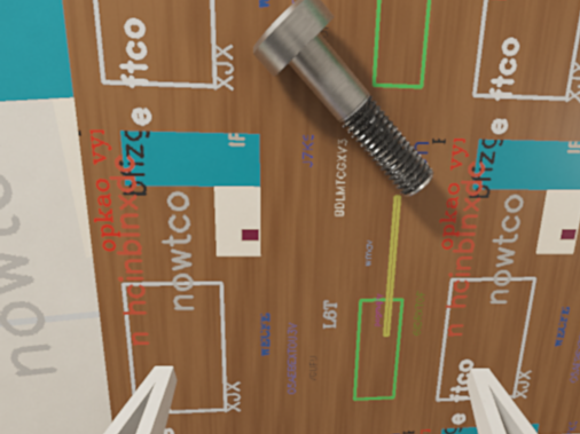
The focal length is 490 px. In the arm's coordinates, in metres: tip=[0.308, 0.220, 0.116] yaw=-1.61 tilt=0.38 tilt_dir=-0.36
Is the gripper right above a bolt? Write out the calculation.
Bolt: pixel (339, 89)
Going straight down, the gripper lands at: (289, 235)
Offset right in the picture ≈ 0.022 m
Offset up in the picture ≈ 0.076 m
Picture right, in the arm's axes = (cos(yaw), sin(yaw)) = (cos(-1.61), sin(-1.61)) = (-0.039, -0.999)
Picture up, in the arm's axes = (-sin(yaw), cos(yaw)) = (0.999, -0.039)
Move = offset right · picture right + offset up · picture up = 0.022 · (-0.039, -0.999) + 0.076 · (0.999, -0.039) = (0.075, -0.025) m
Goal = tip + move = (0.308, 0.220) + (0.075, -0.025) = (0.383, 0.195) m
Length of the move = √(0.075² + (-0.025)²) = 0.079 m
Lined up (within 0.02 m)? 0.079 ≥ 0.02, so no
